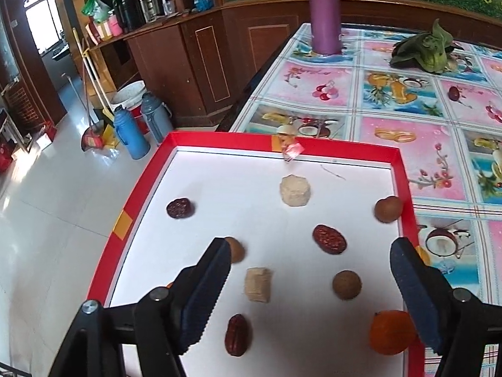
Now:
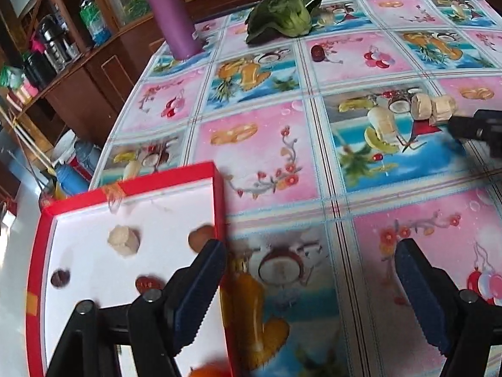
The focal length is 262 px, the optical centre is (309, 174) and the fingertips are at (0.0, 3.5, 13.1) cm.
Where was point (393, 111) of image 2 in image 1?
out of view
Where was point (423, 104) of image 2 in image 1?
out of view
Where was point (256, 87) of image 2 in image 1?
[407, 103]
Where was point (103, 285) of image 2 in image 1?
[255, 225]
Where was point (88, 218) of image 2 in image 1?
[227, 159]
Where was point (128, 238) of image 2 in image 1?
[306, 189]
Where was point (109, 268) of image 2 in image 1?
[266, 211]
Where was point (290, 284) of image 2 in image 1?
[449, 256]
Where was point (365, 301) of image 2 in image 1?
[494, 277]
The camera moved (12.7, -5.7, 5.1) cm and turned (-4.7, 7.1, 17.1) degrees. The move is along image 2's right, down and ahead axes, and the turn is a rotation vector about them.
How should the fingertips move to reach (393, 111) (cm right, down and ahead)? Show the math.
Same point in image 1: out of view, so can't triangulate
Depth by eye ≈ 25.5 cm
Right of the camera ≈ 8.7 cm
Down from the camera ≈ -6.5 cm
From the fingertips = (right, down, depth) − fingertips = (8.7, -6.5, 25.5) − (0.0, 3.5, 13.1) = (8.7, -10.0, 12.4) cm
Is that point where the fingertips would close? no
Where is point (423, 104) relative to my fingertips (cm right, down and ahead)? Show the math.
Same point in image 1: out of view, so can't triangulate
Depth by eye ≈ 22.6 cm
Right of the camera ≈ 10.8 cm
Down from the camera ≈ -6.6 cm
From the fingertips = (right, down, depth) − fingertips = (10.8, -6.6, 22.6) − (0.0, 3.5, 13.1) = (10.8, -10.1, 9.5) cm
Is that point where the fingertips would close? no
